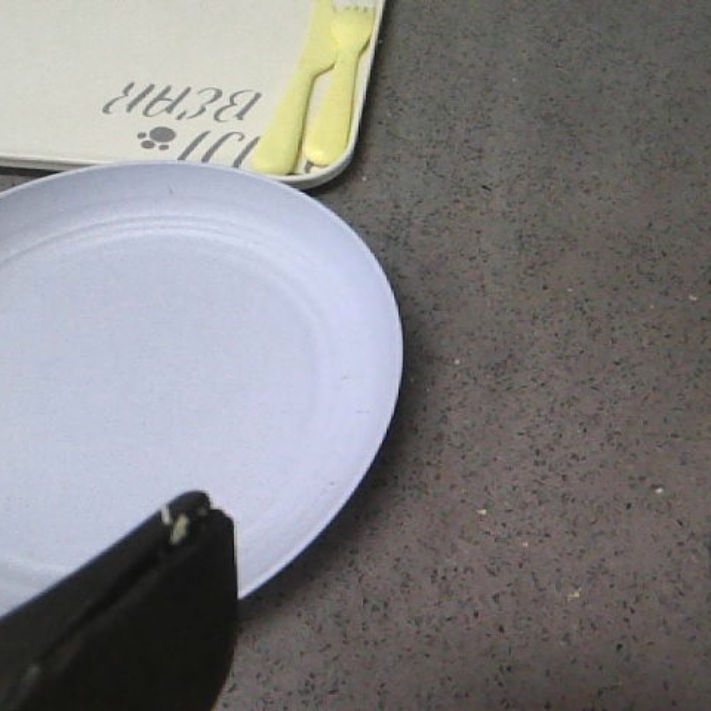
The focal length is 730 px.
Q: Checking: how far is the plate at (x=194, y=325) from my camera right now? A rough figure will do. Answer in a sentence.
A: By my estimate, the plate at (x=194, y=325) is 330 millimetres from the camera.
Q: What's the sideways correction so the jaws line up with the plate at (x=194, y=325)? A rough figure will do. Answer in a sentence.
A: The lateral shift required before the jaws line up with the plate at (x=194, y=325) is 122 millimetres left.
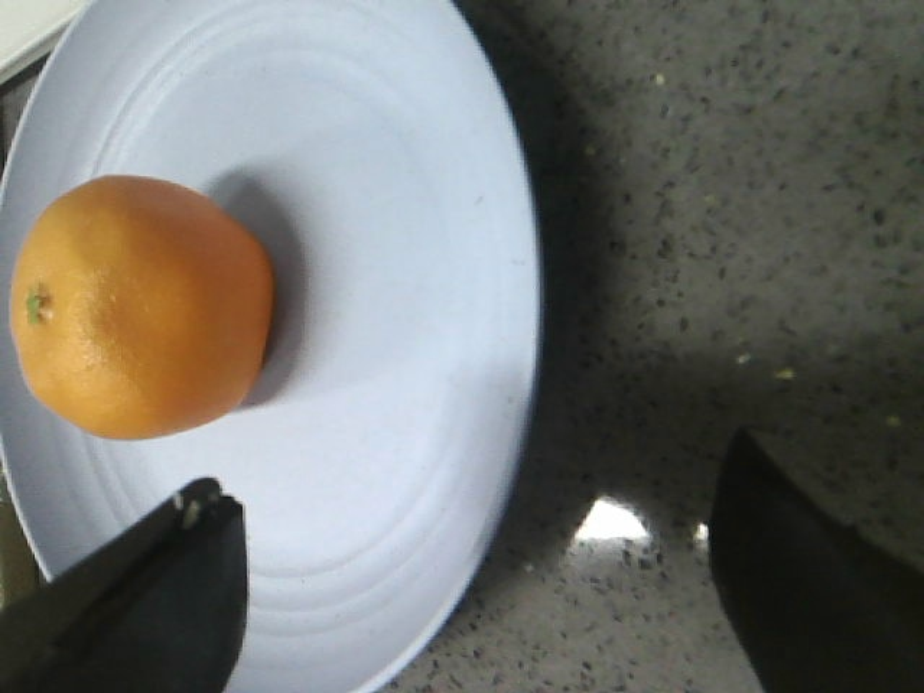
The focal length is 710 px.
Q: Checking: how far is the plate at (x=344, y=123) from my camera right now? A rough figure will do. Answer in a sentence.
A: By my estimate, the plate at (x=344, y=123) is 210 millimetres from the camera.
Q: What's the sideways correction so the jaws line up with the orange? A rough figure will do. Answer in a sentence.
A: The lateral shift required before the jaws line up with the orange is 83 millimetres left.
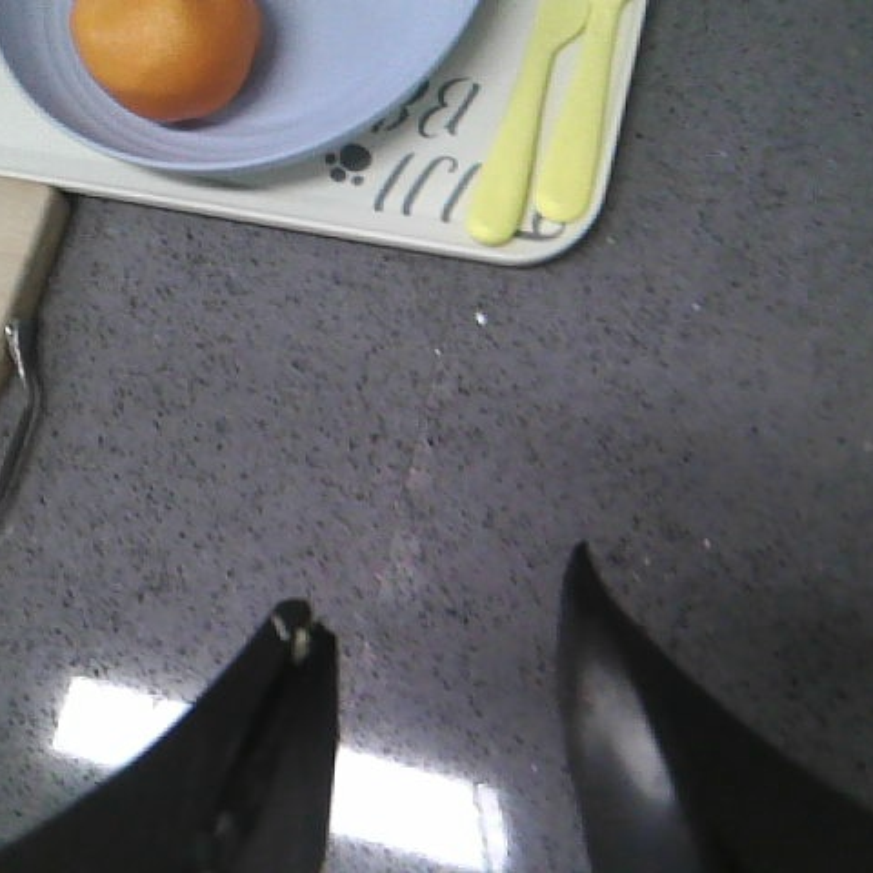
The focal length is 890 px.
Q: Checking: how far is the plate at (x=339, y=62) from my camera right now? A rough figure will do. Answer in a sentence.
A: By my estimate, the plate is 398 millimetres from the camera.
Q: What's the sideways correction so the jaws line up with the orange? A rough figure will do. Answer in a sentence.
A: The lateral shift required before the jaws line up with the orange is 101 millimetres left.
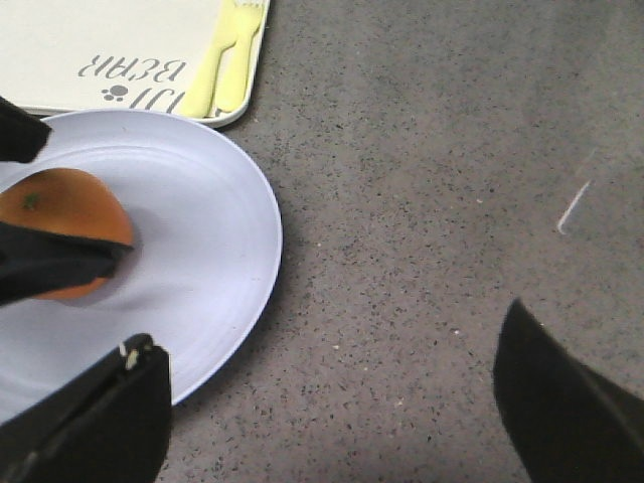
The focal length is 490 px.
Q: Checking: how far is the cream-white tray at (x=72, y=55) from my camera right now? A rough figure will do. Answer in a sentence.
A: By my estimate, the cream-white tray is 424 millimetres from the camera.
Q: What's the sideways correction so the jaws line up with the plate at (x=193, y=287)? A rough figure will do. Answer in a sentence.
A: The lateral shift required before the jaws line up with the plate at (x=193, y=287) is 81 millimetres left.
